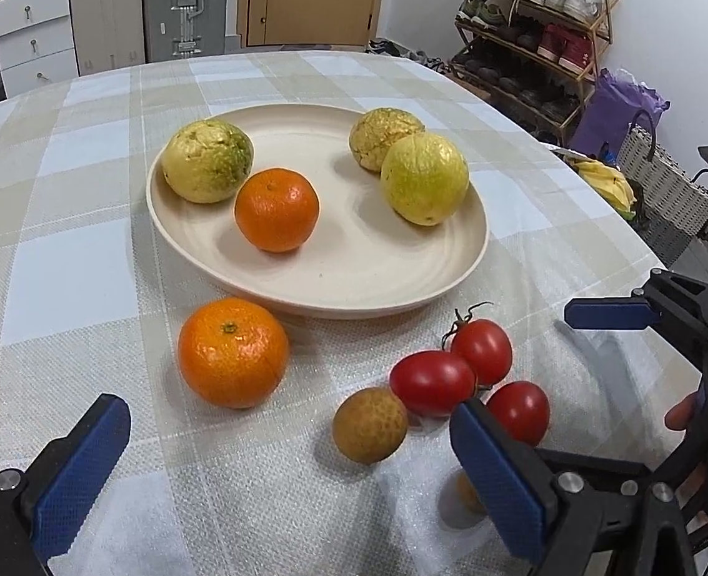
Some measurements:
### What's the length of the vector from the surface at <530, 27> to the surface at <392, 340>? [mm]
~1630 millimeters

### Is the distance from the camera to the surface at <116, 349> smaller than the distance from the camera to the surface at <392, 340>?
yes

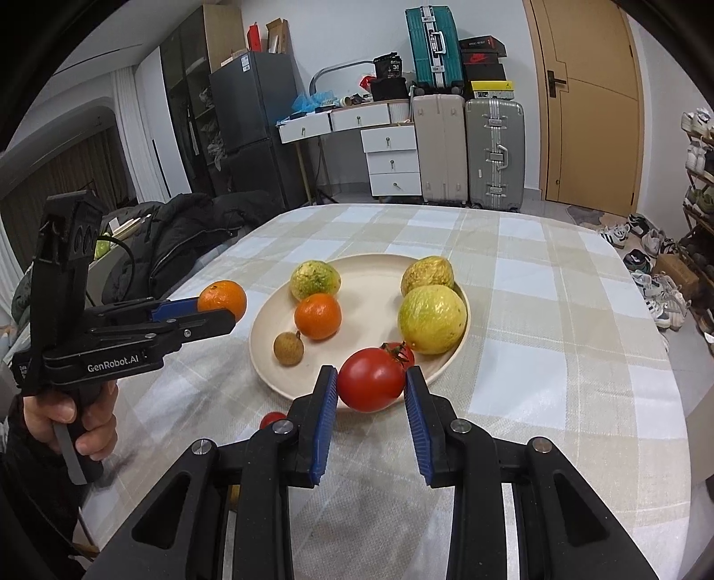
### What's the length of the vector from the surface at <468, 145> to the surface at <547, 383>? [mm]
~1546 millimeters

### Is the distance from the camera to the surface at <468, 145> smaller than the distance from the camera to the surface at <242, 279>?
no

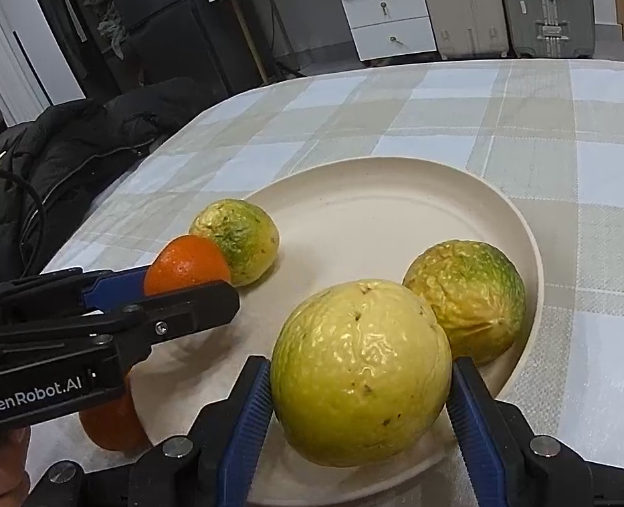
### What's the length of the vector from the surface at <180, 471> to the surface at <47, 178>? [mm]
~735 millimeters

### Is the distance from the camera to the surface at <526, 25> smaller than the distance from the camera to the surface at <47, 178>?
no

